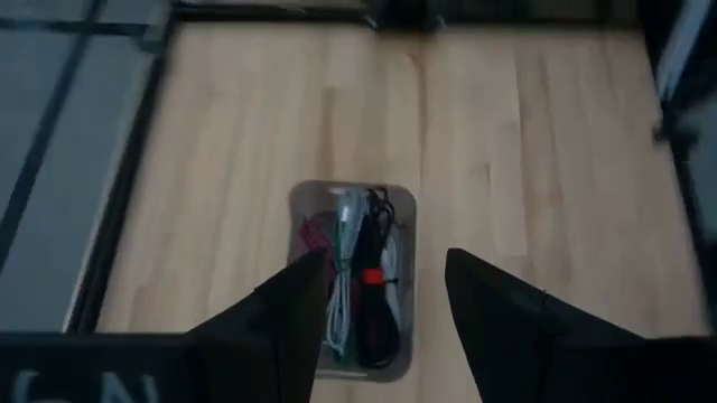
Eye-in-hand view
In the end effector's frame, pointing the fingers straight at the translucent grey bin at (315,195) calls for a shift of 2.6 inches to the left and 3.1 inches down.
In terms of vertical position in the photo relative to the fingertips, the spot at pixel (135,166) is further up.
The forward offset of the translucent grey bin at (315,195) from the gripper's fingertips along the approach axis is 12.2 inches.
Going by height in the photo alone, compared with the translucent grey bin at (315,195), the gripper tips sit lower.
